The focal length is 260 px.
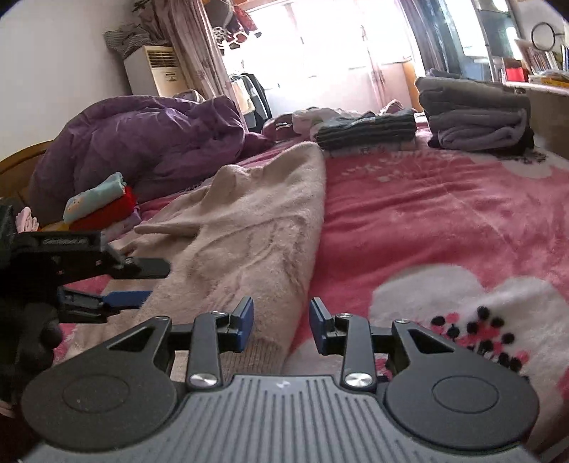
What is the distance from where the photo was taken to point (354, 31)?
253.4 cm

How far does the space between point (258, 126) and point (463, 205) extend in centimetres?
300.0

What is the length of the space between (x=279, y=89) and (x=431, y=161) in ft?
10.88

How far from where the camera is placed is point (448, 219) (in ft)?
0.76

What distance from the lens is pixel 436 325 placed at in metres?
0.15

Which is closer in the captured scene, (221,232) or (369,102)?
(221,232)

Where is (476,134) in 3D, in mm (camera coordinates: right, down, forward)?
(349, -192, 353)

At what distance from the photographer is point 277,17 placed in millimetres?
2603

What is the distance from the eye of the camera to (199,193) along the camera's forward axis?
1.758ft

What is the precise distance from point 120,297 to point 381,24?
3816 mm

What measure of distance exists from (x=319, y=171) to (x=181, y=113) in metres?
0.76

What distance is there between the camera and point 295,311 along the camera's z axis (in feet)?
0.61

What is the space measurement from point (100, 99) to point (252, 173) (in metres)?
2.00

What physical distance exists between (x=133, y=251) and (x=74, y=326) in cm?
16.6

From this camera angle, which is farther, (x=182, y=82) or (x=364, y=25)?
(x=364, y=25)

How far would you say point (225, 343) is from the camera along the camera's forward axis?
0.10m

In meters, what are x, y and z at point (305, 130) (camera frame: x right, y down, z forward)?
(0.081, -0.384, 0.860)

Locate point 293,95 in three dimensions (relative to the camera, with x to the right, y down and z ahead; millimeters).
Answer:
(150, -1925, 3125)

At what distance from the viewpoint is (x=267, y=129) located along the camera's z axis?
3.298ft

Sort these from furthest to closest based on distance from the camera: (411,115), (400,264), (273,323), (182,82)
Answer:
(182,82) > (411,115) > (400,264) > (273,323)

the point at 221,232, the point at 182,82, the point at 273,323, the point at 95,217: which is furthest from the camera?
the point at 182,82

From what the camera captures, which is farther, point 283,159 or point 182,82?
point 182,82

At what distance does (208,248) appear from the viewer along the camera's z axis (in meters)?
0.31
